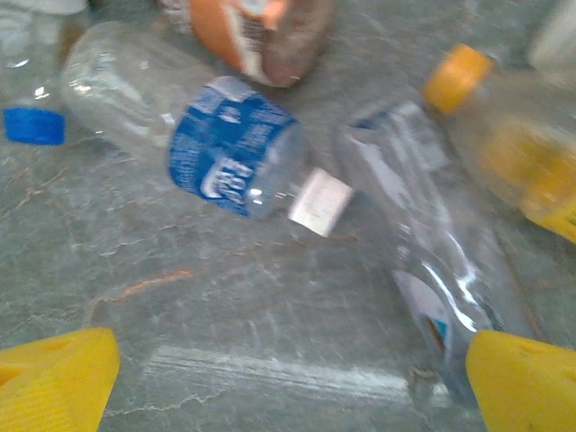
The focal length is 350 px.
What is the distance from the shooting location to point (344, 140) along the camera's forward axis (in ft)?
0.569

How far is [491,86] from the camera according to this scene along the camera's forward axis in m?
0.164

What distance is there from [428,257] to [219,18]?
154 millimetres

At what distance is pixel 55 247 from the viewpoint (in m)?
0.249

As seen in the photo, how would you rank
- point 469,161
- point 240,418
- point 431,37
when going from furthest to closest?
1. point 240,418
2. point 431,37
3. point 469,161

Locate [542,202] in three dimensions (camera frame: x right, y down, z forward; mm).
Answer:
(118, -5, 163)

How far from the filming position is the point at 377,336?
0.702ft

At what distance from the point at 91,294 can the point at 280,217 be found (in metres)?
0.146

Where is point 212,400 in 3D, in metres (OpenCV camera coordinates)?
(-0.052, 0.124, 0.232)

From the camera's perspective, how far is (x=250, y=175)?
0.534 feet

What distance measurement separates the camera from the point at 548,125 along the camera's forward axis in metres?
0.155

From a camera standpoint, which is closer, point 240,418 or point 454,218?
point 454,218

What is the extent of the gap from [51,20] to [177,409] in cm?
25.9

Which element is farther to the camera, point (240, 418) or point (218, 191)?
point (240, 418)

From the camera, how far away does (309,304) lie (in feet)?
0.724

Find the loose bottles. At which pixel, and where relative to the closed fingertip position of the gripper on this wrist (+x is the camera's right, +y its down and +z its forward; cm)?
(225, 162), offset (-3.1, -5.9, 7.0)

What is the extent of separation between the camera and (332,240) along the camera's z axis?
0.218 metres

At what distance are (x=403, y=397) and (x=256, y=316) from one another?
103 millimetres
